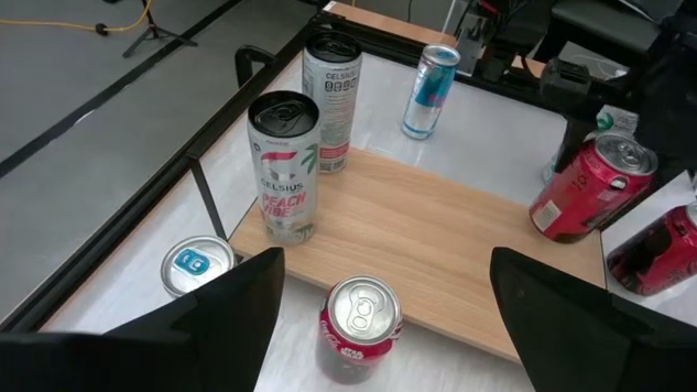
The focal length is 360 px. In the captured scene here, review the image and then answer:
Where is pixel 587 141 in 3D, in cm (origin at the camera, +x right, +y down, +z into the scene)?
(23.0, -5.2, 33.8)

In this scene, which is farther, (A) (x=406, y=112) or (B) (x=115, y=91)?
(B) (x=115, y=91)

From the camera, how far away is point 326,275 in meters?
0.360

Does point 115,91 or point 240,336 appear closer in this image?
point 240,336

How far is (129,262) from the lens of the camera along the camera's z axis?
0.394 meters

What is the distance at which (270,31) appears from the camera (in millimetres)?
2342

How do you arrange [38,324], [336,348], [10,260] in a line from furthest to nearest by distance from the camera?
1. [10,260]
2. [38,324]
3. [336,348]

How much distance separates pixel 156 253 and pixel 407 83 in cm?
50.4

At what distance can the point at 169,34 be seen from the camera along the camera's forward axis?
213.9cm

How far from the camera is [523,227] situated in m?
0.427

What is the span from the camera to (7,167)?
1456 mm

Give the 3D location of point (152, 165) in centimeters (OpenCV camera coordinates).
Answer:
(-84.5, -13.0, 153.7)

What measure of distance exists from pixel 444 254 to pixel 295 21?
2.467 m

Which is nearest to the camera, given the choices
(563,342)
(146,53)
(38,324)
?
(563,342)

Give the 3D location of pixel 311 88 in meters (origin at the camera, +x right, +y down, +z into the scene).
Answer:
(-0.036, -0.105, 0.352)

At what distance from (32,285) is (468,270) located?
1428 millimetres

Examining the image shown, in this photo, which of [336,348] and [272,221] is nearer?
[336,348]

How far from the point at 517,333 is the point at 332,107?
30.3 cm

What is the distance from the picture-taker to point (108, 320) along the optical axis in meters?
0.354

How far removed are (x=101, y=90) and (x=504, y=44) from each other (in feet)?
6.349

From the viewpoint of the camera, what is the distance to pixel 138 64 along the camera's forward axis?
6.446 ft

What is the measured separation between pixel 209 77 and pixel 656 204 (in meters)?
2.005

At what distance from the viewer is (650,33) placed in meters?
0.822
